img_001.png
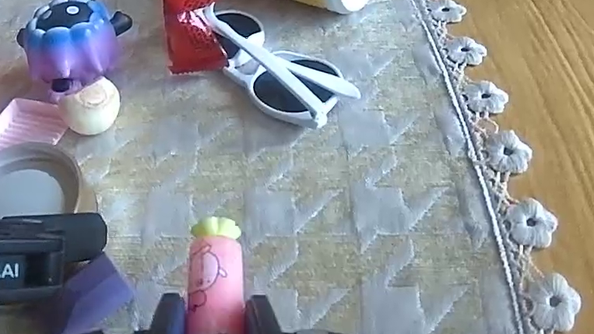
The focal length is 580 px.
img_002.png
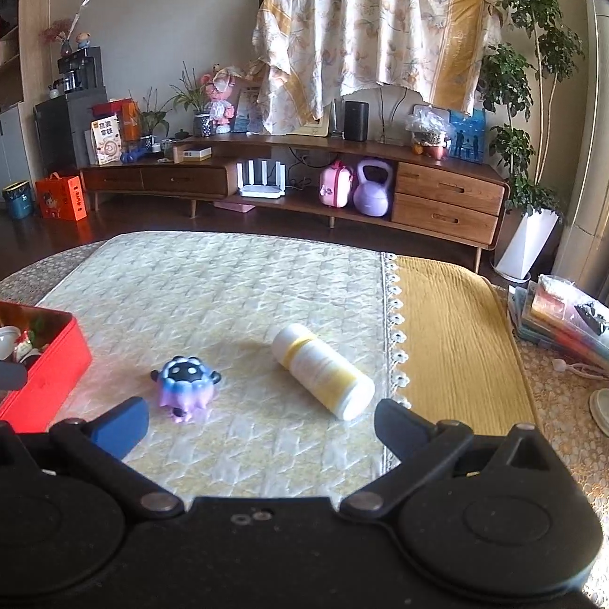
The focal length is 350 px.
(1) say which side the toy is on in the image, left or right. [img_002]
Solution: left
